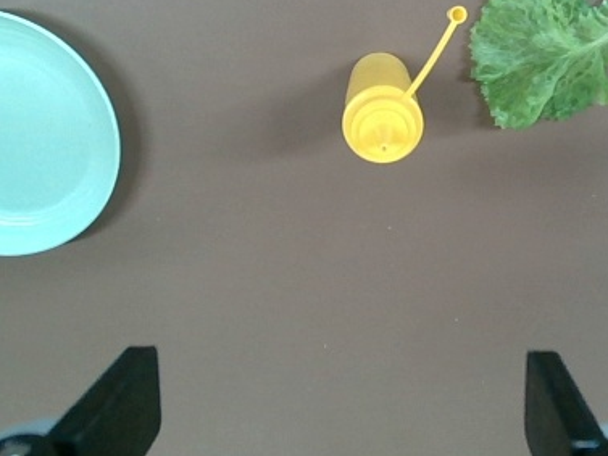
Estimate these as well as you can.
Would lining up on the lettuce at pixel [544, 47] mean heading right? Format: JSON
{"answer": true}
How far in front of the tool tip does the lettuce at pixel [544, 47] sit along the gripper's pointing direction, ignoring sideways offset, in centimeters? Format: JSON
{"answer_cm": 32.7}
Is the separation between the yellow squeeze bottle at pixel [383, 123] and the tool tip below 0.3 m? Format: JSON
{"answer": true}
